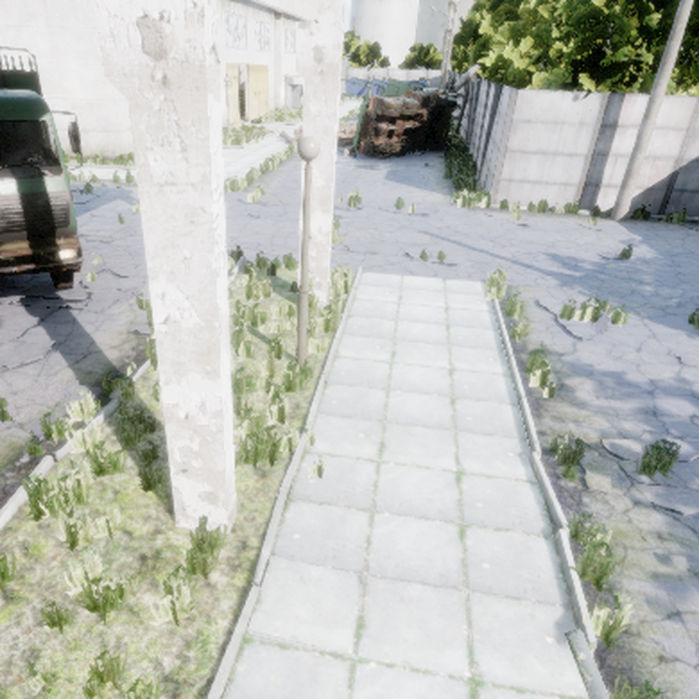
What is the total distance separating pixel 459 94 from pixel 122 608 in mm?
54846

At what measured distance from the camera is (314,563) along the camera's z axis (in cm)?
563

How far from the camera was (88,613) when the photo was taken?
4.78m

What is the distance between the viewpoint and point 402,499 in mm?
6718

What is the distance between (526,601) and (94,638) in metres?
4.05

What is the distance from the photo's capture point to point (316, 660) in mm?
4601

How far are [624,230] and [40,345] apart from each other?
718 inches

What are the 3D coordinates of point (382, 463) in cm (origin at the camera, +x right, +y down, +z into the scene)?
(41, 150, 735)

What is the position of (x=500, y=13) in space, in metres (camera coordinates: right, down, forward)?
(9.18, -20.60, 40.55)

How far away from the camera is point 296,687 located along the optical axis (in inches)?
171

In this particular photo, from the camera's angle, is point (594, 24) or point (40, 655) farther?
point (594, 24)

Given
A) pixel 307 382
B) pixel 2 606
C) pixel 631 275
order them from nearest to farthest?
pixel 2 606
pixel 307 382
pixel 631 275

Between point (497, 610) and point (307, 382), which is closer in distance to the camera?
point (497, 610)

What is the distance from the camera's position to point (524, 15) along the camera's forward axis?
2952 centimetres

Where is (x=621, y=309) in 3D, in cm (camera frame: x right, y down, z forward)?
(538, -69, 1231)

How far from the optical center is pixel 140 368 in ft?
29.4

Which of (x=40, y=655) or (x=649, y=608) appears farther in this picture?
(x=649, y=608)

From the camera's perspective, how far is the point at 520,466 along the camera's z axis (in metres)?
7.53

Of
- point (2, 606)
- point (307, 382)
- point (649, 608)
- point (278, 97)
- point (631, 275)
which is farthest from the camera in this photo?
point (278, 97)

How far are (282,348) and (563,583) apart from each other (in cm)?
586

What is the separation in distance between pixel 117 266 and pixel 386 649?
39.2ft

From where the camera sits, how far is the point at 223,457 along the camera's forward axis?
549 centimetres

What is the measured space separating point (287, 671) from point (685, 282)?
14.7 metres
